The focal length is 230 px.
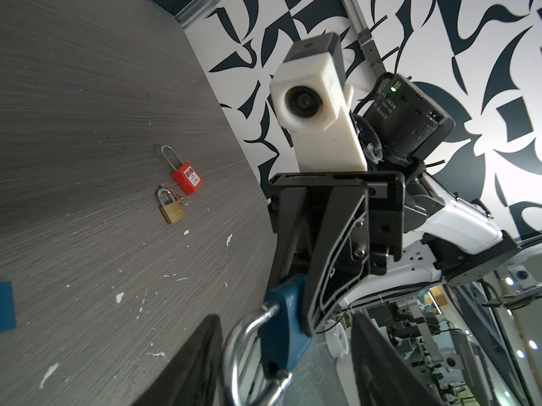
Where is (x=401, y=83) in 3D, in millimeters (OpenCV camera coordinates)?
(108, -92, 184)

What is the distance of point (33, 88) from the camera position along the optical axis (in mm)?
274

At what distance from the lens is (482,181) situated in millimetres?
632

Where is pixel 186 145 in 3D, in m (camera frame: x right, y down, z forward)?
(-0.171, -0.112, 0.487)

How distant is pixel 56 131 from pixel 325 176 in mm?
310

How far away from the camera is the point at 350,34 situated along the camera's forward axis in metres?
0.63

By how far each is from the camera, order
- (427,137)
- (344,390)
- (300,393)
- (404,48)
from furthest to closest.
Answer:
(344,390) → (404,48) → (300,393) → (427,137)

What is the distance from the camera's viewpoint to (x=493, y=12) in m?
0.54

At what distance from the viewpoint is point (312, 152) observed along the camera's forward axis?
6.51 inches

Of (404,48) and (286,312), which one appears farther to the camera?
(404,48)

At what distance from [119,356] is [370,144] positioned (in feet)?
1.03

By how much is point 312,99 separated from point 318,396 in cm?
64.8

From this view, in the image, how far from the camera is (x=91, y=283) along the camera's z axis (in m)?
0.25

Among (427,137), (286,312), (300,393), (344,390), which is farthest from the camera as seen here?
(344,390)

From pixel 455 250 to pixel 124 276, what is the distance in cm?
49.0

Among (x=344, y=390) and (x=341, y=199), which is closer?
(x=341, y=199)

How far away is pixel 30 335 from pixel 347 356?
0.26m

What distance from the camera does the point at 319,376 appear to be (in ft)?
1.95

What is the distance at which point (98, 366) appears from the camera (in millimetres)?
233

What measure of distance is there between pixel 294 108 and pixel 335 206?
0.06m

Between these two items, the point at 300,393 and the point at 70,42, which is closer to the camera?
the point at 70,42

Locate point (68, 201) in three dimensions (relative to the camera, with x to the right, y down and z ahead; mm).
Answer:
(-215, -2, 262)

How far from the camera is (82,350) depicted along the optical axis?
8.96 inches
